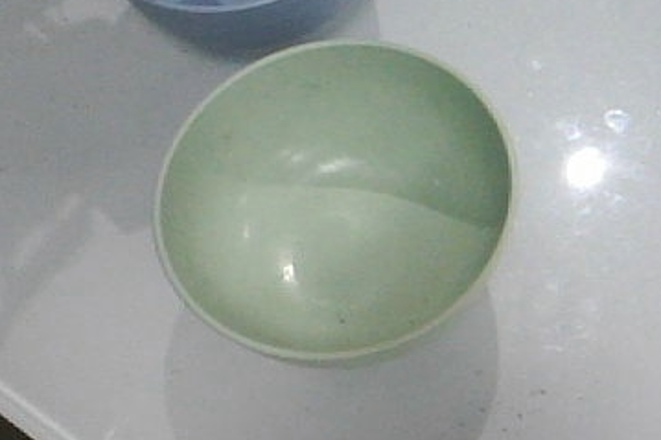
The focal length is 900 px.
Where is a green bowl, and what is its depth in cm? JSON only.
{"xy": [332, 205], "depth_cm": 37.9}
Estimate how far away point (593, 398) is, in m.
0.35
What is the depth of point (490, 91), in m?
0.42
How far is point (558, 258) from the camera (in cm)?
37.8
